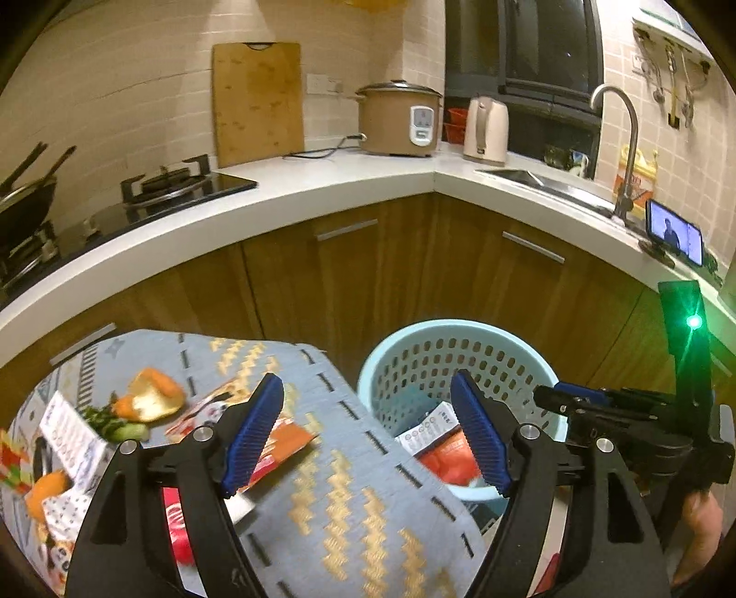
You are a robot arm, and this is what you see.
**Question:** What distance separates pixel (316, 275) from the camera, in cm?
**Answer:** 52.0 centimeters

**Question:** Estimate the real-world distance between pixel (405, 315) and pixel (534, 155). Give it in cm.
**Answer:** 83.7 centimeters

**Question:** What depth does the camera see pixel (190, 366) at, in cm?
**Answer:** 24.1 centimeters

